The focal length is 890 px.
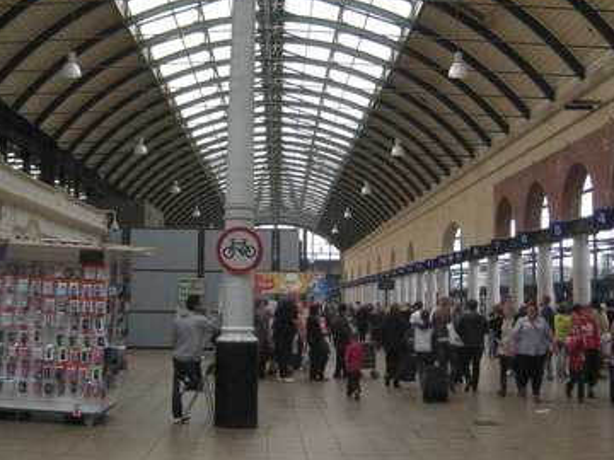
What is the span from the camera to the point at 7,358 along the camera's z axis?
36.1 ft

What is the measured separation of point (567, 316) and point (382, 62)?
44.5 feet

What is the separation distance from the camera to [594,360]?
14644 mm

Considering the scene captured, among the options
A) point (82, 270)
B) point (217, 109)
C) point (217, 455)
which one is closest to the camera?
point (217, 455)

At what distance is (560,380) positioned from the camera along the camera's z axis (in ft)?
58.8

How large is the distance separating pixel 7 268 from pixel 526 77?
19368 mm

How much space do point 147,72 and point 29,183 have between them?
878 cm

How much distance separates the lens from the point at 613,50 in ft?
70.6

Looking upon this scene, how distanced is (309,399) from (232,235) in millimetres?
4468

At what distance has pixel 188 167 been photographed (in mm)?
48114

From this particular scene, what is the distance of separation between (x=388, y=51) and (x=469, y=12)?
528 centimetres

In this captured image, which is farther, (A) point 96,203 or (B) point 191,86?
(A) point 96,203

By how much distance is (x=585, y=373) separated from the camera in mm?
14698

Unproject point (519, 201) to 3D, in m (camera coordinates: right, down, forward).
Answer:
(6.95, -0.93, 29.14)

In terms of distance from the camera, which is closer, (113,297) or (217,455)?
(217,455)

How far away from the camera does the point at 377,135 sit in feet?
130

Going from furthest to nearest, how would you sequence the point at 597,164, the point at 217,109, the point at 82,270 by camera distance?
the point at 217,109 > the point at 597,164 > the point at 82,270

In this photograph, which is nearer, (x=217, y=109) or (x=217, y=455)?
(x=217, y=455)

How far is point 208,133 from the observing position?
42054 mm

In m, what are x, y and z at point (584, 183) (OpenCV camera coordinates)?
(7.88, -1.34, 25.30)

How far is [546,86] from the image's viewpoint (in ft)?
83.3

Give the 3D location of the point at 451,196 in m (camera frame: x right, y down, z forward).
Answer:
(6.26, -1.46, 38.67)

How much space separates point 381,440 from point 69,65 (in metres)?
13.2
